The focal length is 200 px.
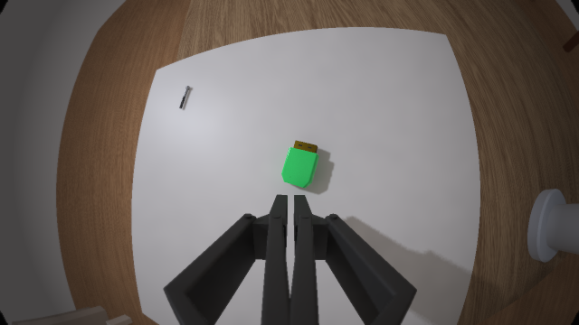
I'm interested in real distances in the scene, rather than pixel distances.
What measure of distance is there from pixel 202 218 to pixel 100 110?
92.56 inches

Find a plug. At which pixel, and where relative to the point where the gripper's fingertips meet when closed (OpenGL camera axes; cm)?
(300, 164), offset (0.9, 3.3, -2.2)

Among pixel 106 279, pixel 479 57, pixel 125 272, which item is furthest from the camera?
pixel 106 279

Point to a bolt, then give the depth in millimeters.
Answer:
(184,97), 234 millimeters

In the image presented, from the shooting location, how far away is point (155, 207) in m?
0.225

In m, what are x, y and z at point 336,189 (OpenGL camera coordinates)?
(0.041, -0.023, -0.174)

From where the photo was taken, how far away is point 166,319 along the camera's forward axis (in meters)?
0.198

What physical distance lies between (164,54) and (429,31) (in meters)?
1.698

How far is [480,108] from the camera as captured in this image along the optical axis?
144mm

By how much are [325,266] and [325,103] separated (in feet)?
0.505

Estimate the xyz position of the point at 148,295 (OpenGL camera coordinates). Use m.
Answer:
(-0.219, -0.207, -0.211)

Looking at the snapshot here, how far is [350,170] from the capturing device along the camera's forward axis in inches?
6.81

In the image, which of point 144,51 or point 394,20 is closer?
point 394,20

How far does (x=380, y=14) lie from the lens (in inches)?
7.46

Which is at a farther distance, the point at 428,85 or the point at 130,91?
the point at 130,91

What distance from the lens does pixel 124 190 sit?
3.580 ft

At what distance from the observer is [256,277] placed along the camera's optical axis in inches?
7.00

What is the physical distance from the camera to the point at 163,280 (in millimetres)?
207

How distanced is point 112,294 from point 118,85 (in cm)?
200.2
